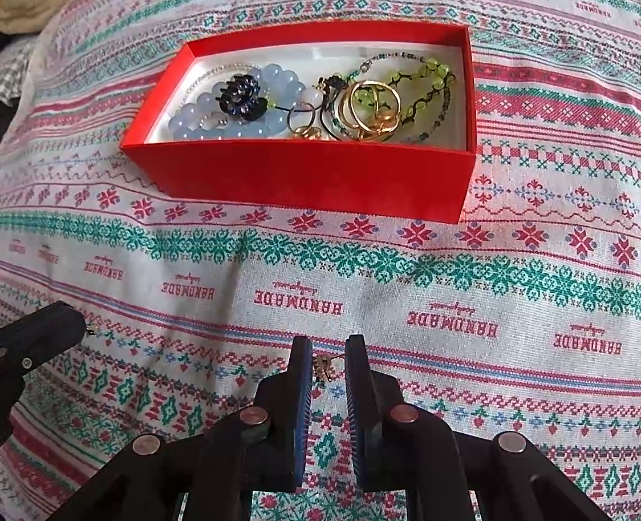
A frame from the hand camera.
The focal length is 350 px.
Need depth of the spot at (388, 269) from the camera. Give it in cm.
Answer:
15.5
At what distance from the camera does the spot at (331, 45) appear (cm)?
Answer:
17.8
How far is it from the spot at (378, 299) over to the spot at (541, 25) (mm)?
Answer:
277
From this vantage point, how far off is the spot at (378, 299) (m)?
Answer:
0.156
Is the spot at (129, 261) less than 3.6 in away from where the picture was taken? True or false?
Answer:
False
